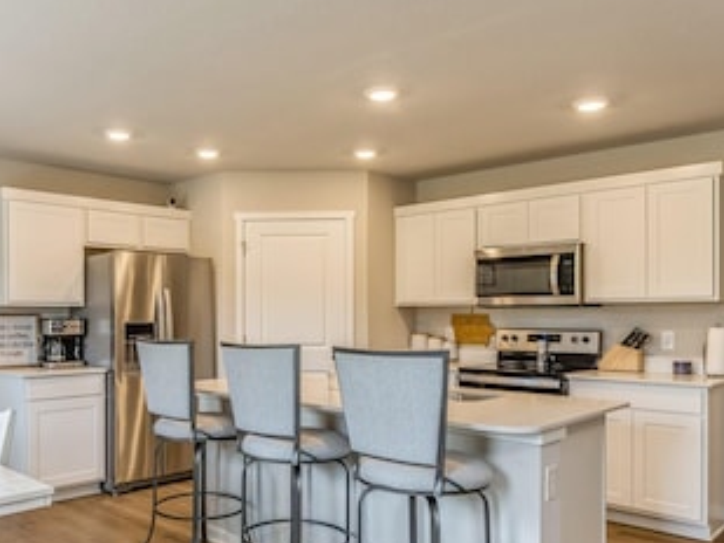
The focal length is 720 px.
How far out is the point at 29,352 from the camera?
4.81 metres

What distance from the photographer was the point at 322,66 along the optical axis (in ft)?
10.6

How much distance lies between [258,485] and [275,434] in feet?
2.25

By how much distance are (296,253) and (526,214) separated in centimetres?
162

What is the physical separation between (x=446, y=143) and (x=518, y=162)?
0.86 metres

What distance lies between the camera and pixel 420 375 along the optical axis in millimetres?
2406

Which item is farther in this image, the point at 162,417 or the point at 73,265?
the point at 73,265

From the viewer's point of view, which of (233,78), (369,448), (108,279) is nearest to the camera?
(369,448)

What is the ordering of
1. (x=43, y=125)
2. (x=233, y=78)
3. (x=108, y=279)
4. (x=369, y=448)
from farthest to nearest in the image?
1. (x=108, y=279)
2. (x=43, y=125)
3. (x=233, y=78)
4. (x=369, y=448)

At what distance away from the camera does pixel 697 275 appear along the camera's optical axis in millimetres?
4404

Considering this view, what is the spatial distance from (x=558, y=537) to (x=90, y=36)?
8.41 ft

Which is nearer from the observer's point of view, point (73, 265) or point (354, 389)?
point (354, 389)

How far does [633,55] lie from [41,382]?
3.71m

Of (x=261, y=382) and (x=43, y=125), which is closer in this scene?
(x=261, y=382)

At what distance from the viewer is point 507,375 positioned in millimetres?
4762

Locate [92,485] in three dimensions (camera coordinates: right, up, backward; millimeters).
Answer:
(-1845, -1467, -4649)

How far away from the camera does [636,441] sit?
4311mm

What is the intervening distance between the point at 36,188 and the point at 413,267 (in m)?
2.84

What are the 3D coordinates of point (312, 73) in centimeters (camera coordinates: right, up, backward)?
(-24, 88, -330)

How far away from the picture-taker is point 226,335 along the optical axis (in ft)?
17.6

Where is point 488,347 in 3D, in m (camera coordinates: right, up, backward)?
(0.91, -0.58, -5.53)

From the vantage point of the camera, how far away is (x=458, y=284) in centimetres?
540

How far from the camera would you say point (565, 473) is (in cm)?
272
